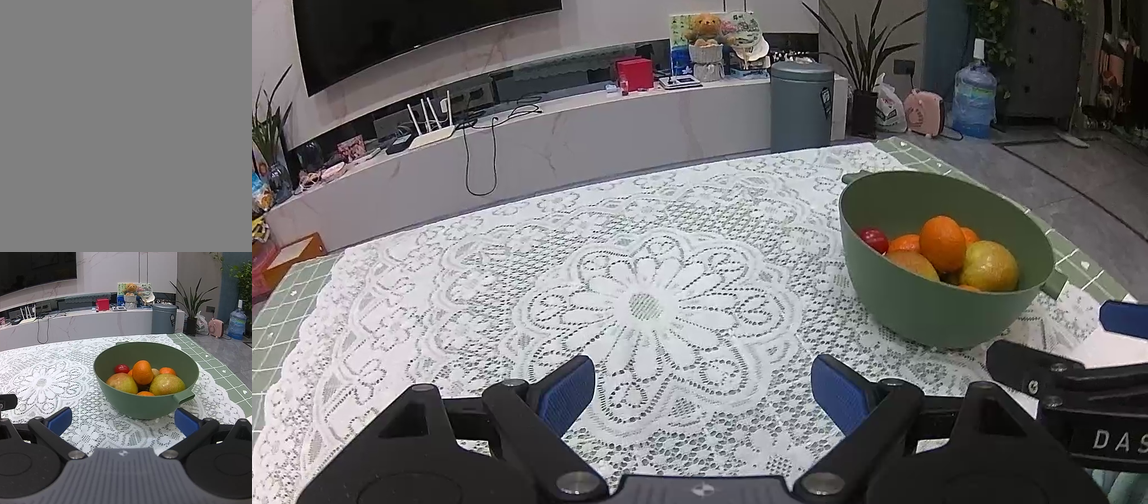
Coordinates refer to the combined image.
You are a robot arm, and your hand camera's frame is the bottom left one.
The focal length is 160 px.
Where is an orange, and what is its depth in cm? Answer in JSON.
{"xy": [142, 372], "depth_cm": 28.8}
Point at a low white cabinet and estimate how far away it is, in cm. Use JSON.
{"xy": [84, 325], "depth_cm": 157.9}
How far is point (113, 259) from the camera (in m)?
1.469
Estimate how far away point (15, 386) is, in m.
0.358
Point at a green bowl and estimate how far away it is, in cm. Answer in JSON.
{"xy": [147, 355], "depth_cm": 38.3}
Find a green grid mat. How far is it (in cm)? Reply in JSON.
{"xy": [222, 372], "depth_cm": 40.4}
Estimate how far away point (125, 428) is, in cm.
26.3
